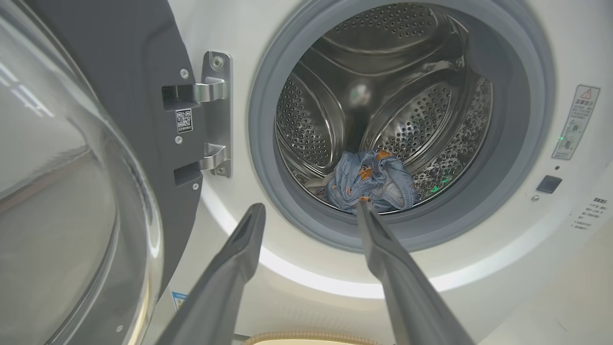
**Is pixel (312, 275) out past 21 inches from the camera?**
Nope

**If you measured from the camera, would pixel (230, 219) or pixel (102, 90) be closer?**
Pixel (102, 90)

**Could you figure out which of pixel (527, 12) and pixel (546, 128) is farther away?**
Pixel (546, 128)

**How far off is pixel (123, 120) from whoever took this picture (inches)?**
Around 5.2 inches

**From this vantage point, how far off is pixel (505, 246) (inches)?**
Around 10.8 inches

